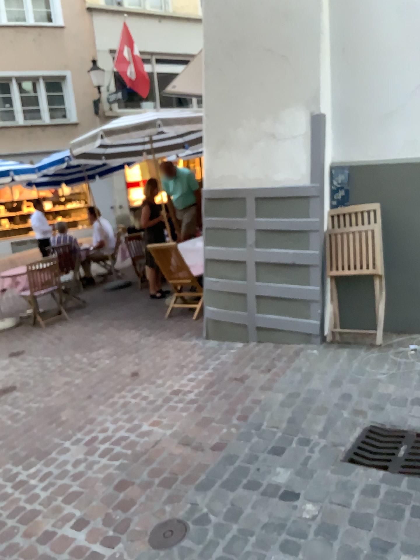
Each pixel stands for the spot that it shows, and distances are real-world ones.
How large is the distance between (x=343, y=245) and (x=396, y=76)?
122 cm

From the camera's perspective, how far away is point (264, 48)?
11.9 feet

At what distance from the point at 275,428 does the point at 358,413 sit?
0.48 meters

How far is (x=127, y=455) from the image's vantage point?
2.70 m

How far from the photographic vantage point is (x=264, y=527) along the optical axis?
6.36 feet

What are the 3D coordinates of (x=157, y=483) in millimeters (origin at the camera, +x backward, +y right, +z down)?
(-2385, -261, 1061)

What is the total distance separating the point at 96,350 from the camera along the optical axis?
476 cm

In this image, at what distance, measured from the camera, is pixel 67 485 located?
254cm

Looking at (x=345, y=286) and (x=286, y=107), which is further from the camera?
(x=345, y=286)

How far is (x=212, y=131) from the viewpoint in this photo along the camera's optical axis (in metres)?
4.03

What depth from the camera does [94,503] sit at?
2340 mm

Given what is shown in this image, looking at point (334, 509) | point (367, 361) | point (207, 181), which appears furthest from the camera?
point (207, 181)

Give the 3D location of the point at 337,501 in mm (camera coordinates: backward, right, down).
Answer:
(-2006, 544, 967)

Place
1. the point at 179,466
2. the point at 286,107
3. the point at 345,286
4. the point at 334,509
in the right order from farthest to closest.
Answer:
1. the point at 345,286
2. the point at 286,107
3. the point at 179,466
4. the point at 334,509

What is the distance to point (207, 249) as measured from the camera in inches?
168

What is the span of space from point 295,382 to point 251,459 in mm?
854

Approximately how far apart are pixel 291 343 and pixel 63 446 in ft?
6.33

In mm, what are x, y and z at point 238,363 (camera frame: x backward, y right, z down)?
(-3658, 228, 693)

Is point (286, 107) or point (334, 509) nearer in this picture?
point (334, 509)

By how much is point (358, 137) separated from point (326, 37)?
757 millimetres

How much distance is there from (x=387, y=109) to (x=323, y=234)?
3.22 feet

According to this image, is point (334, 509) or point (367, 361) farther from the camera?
point (367, 361)

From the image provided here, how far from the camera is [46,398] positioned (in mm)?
3805
